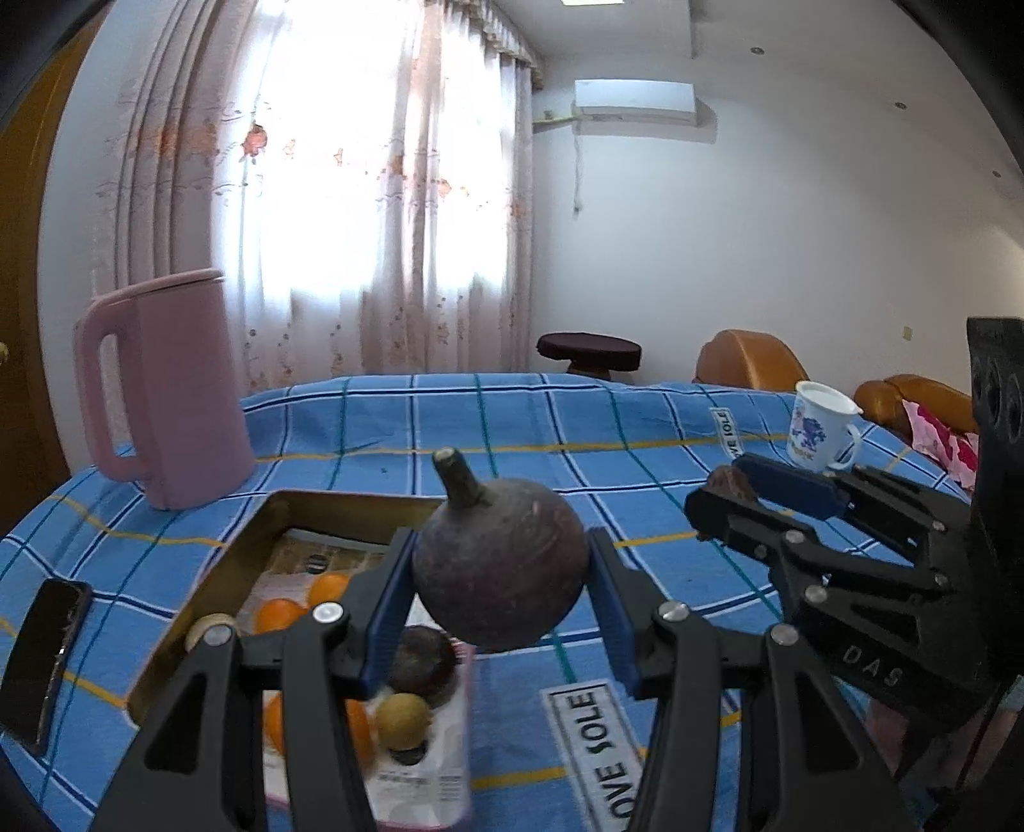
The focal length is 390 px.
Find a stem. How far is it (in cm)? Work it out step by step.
Position in the image: (462, 480)
Edge pixels: (447, 448), (470, 507)
Size in the image = sqrt((470 - 447)^2 + (507 - 448)^2) = 63 px
Actual size: about 1.6 cm
Depth = focal length * actual size / size in the image = 390 * 1.6 / 63 = 9.9 cm
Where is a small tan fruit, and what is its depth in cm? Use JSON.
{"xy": [402, 720], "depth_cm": 12.8}
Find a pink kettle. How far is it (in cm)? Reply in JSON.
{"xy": [167, 391], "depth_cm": 24.7}
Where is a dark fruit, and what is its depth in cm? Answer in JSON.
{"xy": [423, 666], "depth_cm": 15.4}
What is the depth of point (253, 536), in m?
0.213
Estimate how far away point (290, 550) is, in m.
0.245
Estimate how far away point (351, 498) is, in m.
0.249
